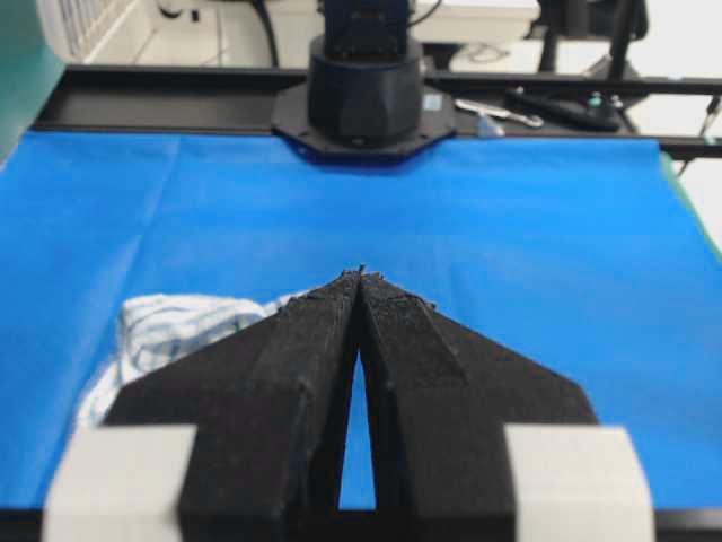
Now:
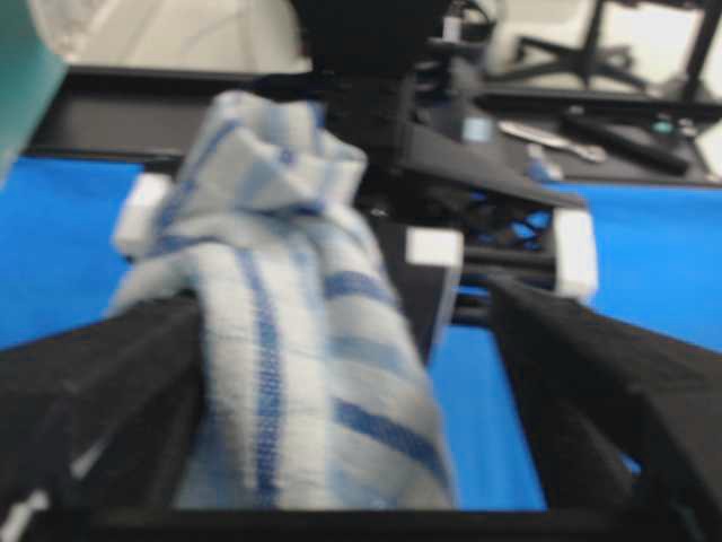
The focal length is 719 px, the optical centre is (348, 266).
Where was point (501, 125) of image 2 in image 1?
[455, 102]
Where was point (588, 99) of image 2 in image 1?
[527, 81]
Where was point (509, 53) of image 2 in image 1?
hidden
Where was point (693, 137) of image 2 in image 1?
[622, 108]
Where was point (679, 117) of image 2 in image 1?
[612, 94]
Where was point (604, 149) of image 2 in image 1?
[543, 118]
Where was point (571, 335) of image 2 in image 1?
on the gripper
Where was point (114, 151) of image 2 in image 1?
[112, 126]
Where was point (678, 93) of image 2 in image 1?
[606, 72]
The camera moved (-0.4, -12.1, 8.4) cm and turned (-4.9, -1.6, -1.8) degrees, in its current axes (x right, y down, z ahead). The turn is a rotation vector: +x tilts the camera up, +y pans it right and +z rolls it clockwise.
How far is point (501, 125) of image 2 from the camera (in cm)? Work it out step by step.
Match in image 1: (455, 102)
Lens distortion: small
Without the rotation = (455, 102) rotated by (4.9, 1.6, 1.8) degrees = (485, 39)
Shift in y = 39 - 125 = -86 px
Pixels from centre = 39 - 266 = -227 px
Depth = (focal length * move down - pixels from centre * move ahead) / shift = (719 * (-12.1) - (-227) * 8.4) / (-86) = (-8699.9 - (-1906.8)) / (-86) = -6793.1 / (-86) = 79.0 cm
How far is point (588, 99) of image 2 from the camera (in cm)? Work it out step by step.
Match in image 1: (527, 81)
Lens distortion: small
Without the rotation = (527, 81) rotated by (4.9, 1.6, 1.8) degrees = (560, 18)
Shift in y = 18 - 99 = -81 px
Pixels from centre = 18 - 266 = -248 px
Depth = (focal length * move down - pixels from centre * move ahead) / shift = (719 * (-12.1) - (-248) * 8.4) / (-81) = (-8699.9 - (-2083.2)) / (-81) = -6616.7 / (-81) = 81.7 cm
